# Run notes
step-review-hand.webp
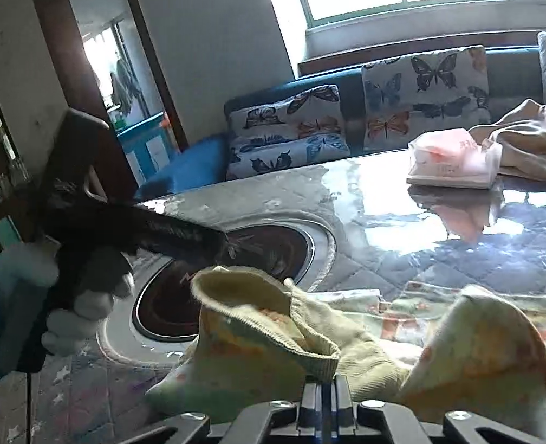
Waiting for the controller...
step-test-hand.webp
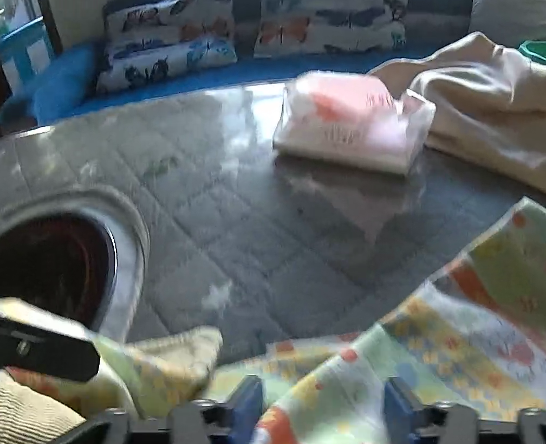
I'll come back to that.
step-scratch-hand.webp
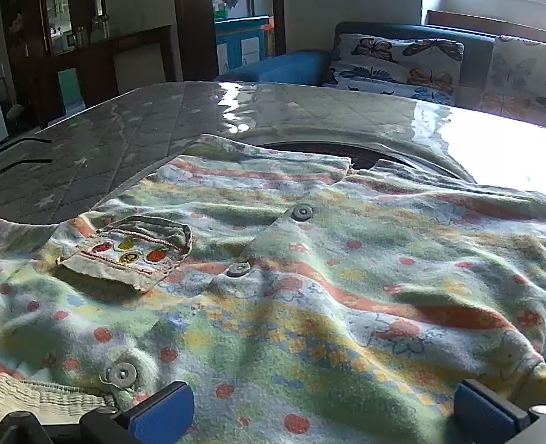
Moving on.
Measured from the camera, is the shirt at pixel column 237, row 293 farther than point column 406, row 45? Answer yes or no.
No
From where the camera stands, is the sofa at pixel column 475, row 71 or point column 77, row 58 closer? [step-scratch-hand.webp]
The sofa at pixel column 475, row 71 is nearer the lens.
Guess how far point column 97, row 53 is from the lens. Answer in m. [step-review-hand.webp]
It's roughly 3.82 meters from the lens.
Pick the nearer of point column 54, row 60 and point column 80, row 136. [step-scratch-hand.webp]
Point column 80, row 136 is nearer the lens.
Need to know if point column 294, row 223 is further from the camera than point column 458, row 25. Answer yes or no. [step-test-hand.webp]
No
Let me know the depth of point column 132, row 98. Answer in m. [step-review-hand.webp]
Maybe 4.10 meters.
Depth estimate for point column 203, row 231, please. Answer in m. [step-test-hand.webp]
Its depth is about 0.30 meters.
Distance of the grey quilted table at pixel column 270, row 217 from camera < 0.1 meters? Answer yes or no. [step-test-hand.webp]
No
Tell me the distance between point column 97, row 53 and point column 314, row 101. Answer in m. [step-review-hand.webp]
Somewhere around 3.11 meters.
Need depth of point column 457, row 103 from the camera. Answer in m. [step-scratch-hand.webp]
That's 1.62 meters.
